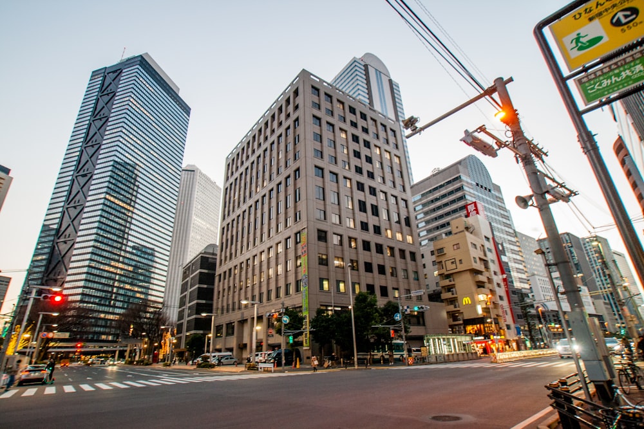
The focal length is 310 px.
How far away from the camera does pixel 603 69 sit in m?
6.82

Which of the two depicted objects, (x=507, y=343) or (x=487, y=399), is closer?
(x=487, y=399)

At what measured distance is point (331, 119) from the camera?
57.8 m

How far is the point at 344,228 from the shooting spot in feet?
161

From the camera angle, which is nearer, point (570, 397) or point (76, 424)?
point (570, 397)

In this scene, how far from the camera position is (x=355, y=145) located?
194 feet

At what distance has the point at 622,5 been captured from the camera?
253 inches

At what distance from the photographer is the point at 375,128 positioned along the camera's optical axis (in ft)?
214

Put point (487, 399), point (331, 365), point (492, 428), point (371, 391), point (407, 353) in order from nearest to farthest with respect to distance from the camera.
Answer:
1. point (492, 428)
2. point (487, 399)
3. point (371, 391)
4. point (331, 365)
5. point (407, 353)

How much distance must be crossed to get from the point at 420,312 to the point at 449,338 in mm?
11472

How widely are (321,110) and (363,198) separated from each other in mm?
18201

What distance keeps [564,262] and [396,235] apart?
1929 inches

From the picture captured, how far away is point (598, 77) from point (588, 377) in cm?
652

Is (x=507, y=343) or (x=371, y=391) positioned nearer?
(x=371, y=391)

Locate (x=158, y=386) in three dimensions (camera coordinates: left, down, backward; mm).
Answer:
(9014, 9529, -17156)

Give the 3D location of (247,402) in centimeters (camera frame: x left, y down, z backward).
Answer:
(253, 641, -1059)

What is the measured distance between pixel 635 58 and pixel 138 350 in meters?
93.5

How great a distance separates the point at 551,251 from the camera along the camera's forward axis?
7801mm

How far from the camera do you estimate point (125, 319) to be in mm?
75312

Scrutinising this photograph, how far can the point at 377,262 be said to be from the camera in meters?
50.5

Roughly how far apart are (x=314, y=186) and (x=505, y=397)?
135ft

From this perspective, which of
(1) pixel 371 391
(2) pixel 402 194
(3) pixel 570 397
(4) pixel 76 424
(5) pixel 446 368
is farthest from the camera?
(2) pixel 402 194

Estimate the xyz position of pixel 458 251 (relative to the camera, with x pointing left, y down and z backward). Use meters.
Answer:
(-28.44, 7.80, -64.88)
